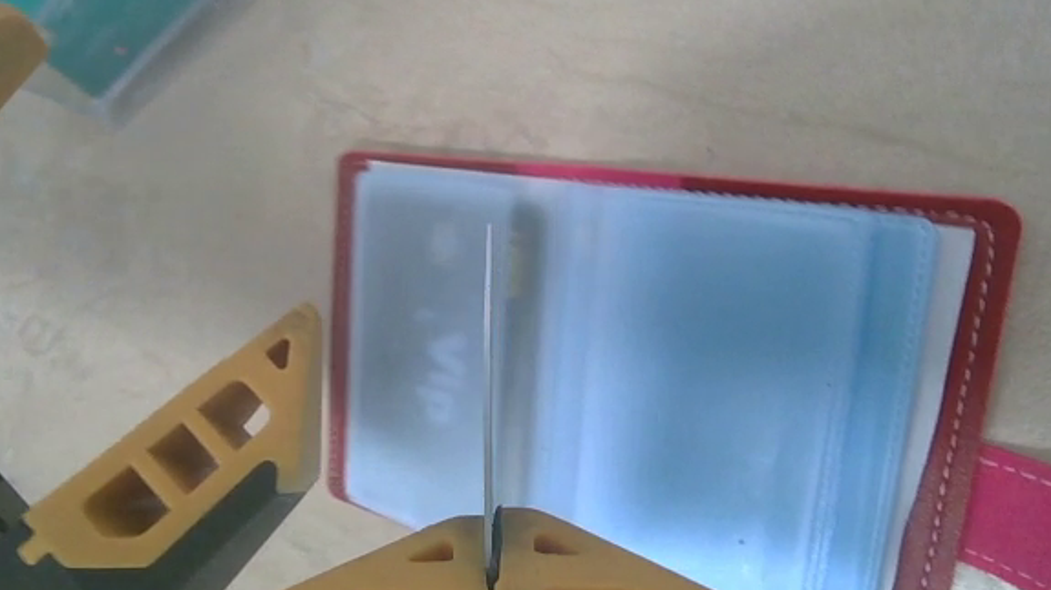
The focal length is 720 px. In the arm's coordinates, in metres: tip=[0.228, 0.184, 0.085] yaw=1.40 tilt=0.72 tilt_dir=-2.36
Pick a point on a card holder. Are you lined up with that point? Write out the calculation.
Card holder: at (699, 382)
Spot straight below the gripper: (691, 432)
Error right in the picture ≈ 0.001 m
Error up in the picture ≈ 0.010 m
Picture right, in the arm's axes = (cos(yaw), sin(yaw)) = (cos(1.40), sin(1.40)) = (0.170, 0.985)
Picture up, in the arm's axes = (-sin(yaw), cos(yaw)) = (-0.985, 0.170)
Move = error right × picture right + error up × picture up = 0.001 × (0.170, 0.985) + 0.010 × (-0.985, 0.170) = (-0.010, 0.003) m
Goal = tip + move = (0.228, 0.184) + (-0.010, 0.003) = (0.218, 0.187) m
Distance to move = √((-0.010)² + 0.003²) = 0.010 m
Lined up (within 0.02 m)? 0.010 < 0.02, so yes
